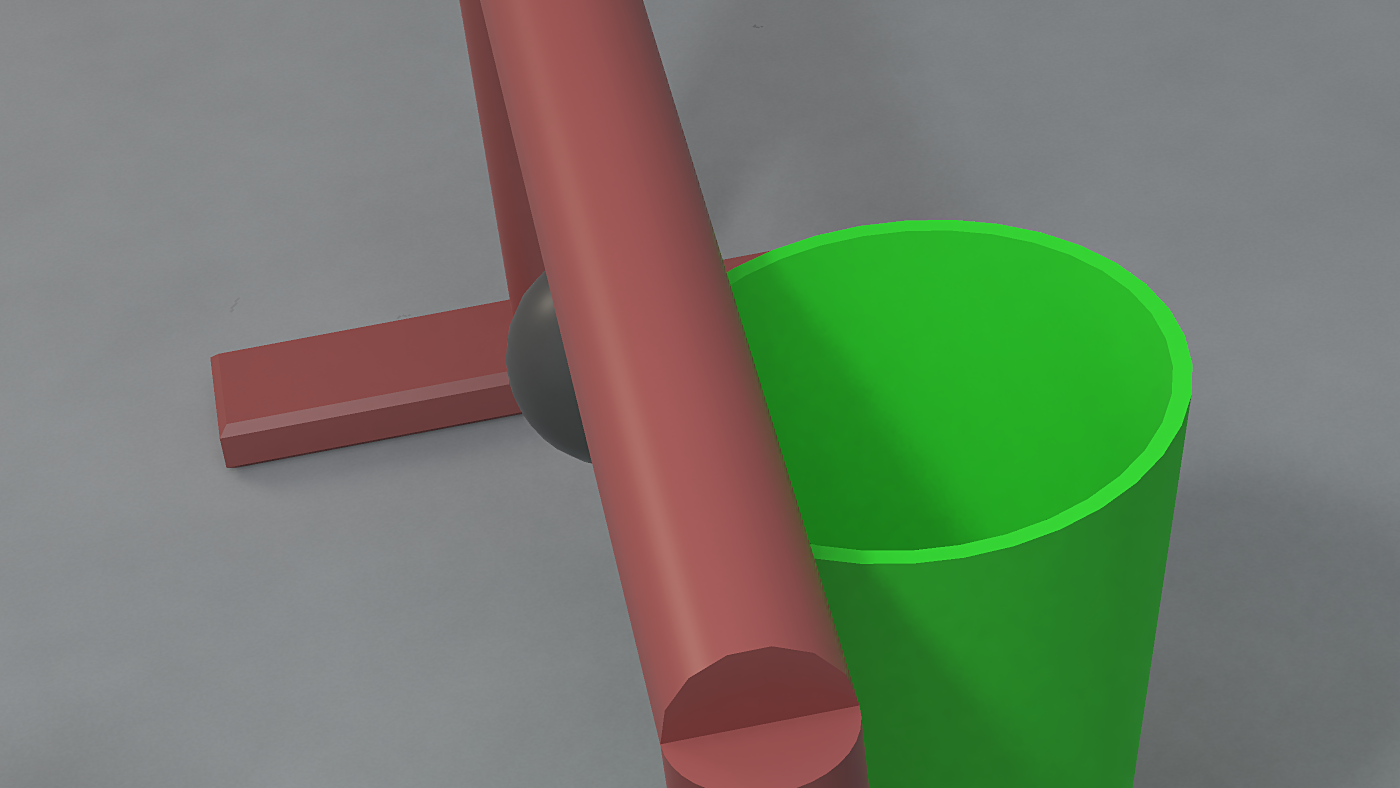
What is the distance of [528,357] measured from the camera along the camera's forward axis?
69.2cm

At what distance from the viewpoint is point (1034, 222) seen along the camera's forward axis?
0.886 meters

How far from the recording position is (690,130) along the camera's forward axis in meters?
0.930

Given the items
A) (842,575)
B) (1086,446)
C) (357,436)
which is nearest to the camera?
(842,575)

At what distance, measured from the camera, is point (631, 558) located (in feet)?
1.777

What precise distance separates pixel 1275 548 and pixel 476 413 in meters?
0.176

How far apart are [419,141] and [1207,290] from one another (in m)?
0.199

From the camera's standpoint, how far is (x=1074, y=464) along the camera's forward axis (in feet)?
2.123

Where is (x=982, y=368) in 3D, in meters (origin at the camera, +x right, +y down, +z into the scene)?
(0.047, -0.004, 0.649)

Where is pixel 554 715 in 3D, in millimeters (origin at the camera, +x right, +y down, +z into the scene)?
(-29, 63, 771)

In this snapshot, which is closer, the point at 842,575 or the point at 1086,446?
the point at 842,575

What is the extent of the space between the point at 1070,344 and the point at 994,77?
30.5 cm

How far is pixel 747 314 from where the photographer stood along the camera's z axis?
637 millimetres

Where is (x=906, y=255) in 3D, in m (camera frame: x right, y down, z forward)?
(0.034, -0.023, 0.642)

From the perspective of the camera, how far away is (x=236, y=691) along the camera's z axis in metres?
0.787

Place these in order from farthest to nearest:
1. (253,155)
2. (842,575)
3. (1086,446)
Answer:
(253,155), (1086,446), (842,575)

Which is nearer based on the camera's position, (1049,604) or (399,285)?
(1049,604)

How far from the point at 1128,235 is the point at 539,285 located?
220 millimetres

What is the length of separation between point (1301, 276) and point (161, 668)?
262 mm

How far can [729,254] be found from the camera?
88.9 centimetres

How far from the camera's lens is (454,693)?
30.69 inches

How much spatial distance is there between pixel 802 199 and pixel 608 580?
13.7 cm
